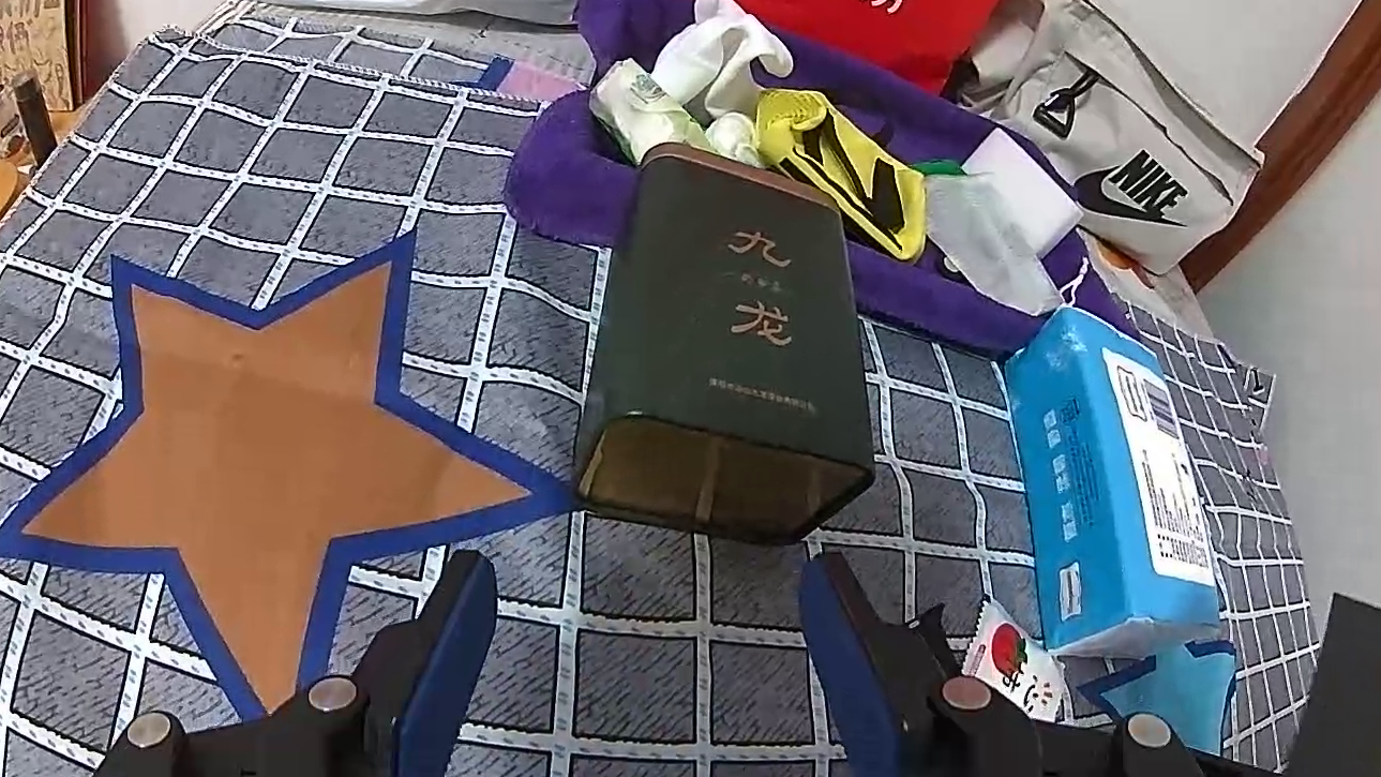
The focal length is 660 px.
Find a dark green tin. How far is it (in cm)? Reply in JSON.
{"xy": [729, 350], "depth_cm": 18.1}
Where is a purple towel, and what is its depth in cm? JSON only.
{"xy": [572, 177], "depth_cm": 24.8}
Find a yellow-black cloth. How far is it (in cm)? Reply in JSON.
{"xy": [855, 168], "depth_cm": 31.3}
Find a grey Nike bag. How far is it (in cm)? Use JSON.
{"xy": [1122, 135], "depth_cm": 38.9}
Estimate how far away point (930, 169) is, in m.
0.380
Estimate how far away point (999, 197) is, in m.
0.375
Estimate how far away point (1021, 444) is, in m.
0.290
